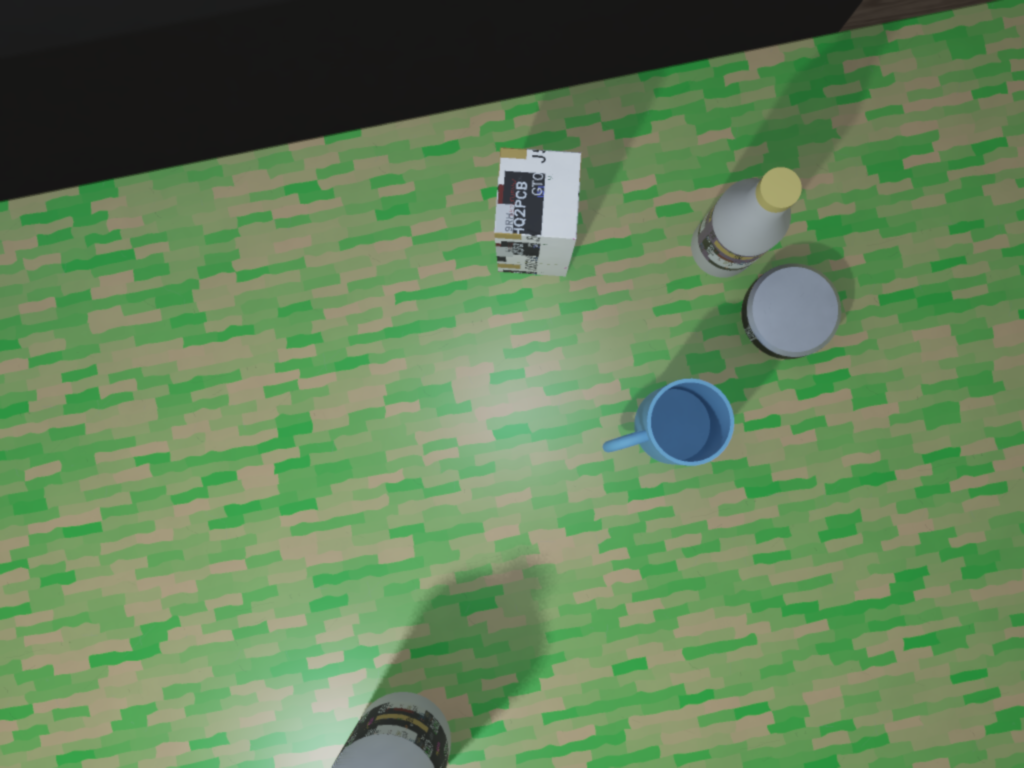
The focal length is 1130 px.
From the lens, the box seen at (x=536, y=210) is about 86.9 cm away.
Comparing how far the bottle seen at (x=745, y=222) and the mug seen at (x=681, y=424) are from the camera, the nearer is the bottle.
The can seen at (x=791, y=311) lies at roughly 101.5 cm from the camera.
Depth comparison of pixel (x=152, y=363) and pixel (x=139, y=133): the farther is pixel (x=139, y=133).
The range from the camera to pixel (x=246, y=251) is 105.6 cm.
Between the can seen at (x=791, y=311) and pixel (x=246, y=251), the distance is 50.4 cm.
